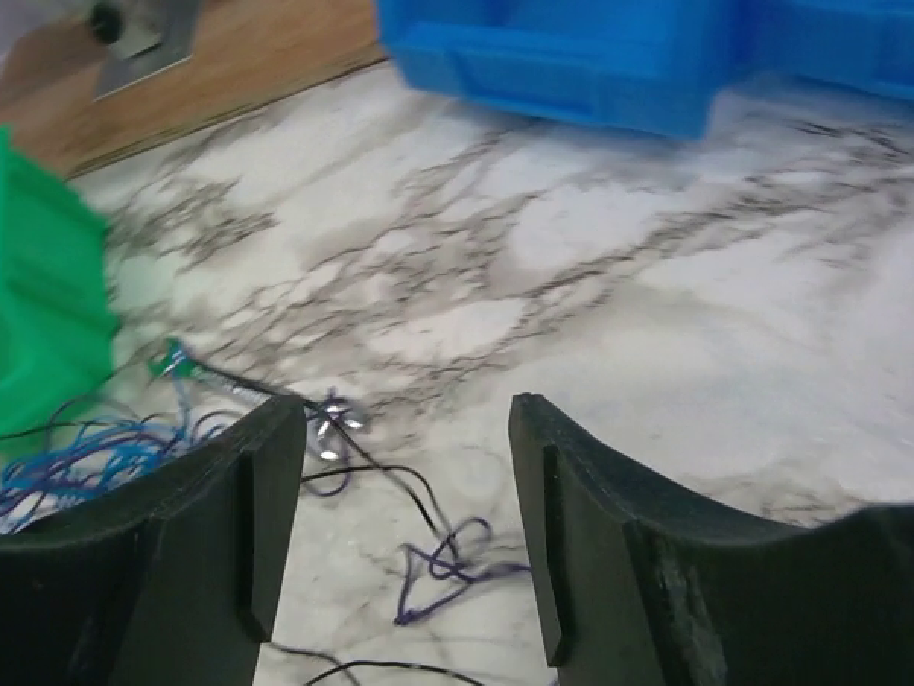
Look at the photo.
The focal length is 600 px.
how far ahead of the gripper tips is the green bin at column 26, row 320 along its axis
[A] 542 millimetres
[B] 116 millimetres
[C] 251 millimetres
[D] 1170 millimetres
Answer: B
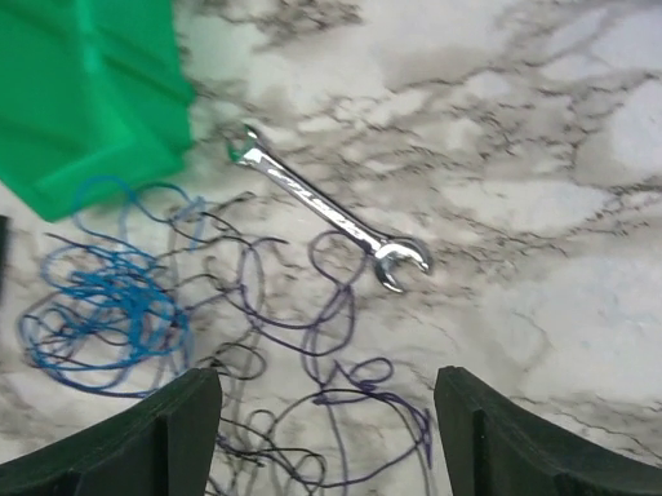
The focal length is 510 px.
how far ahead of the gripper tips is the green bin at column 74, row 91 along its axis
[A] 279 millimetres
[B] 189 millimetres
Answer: A
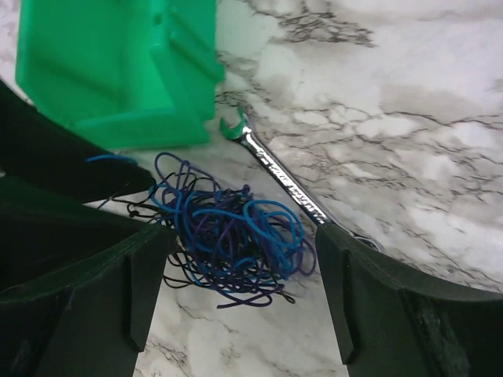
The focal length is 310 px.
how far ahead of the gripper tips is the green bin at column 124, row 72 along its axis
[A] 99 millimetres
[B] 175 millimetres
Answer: B
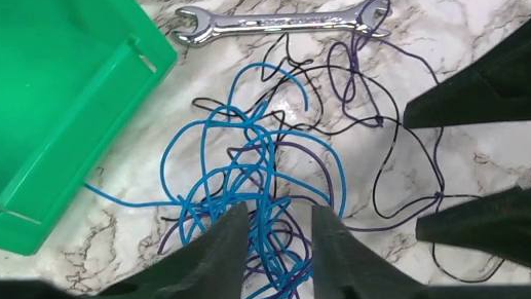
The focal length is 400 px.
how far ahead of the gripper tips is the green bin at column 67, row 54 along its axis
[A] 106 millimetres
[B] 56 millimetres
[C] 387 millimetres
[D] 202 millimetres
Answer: A
